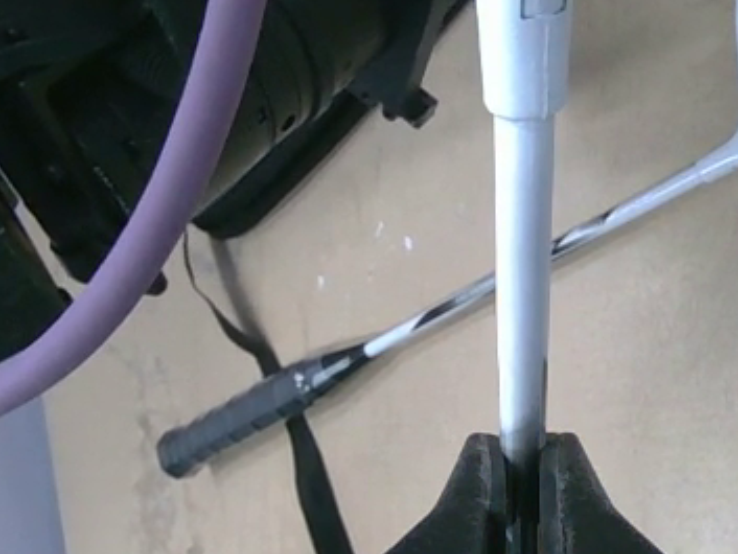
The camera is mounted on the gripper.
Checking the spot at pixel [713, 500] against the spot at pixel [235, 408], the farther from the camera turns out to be the spot at pixel [235, 408].
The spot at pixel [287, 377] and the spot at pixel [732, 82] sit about 26.6 cm from each other.
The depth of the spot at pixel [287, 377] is 46.9 cm.
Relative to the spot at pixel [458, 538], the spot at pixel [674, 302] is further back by 21.6 cm.
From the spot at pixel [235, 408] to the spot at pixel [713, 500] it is 28.1 cm.
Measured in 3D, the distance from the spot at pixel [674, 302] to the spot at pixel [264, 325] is 26.9 cm.
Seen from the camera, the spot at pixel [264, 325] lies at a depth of 52.4 cm.
